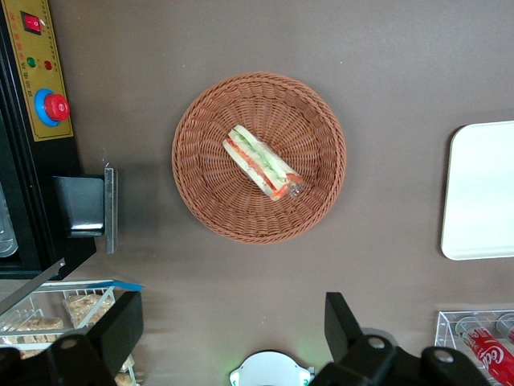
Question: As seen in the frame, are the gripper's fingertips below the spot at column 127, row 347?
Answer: no

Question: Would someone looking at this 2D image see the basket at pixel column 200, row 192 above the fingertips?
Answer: yes

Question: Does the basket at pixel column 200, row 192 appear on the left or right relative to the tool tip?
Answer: left

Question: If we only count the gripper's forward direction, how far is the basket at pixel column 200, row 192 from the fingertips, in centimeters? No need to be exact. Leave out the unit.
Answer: 41

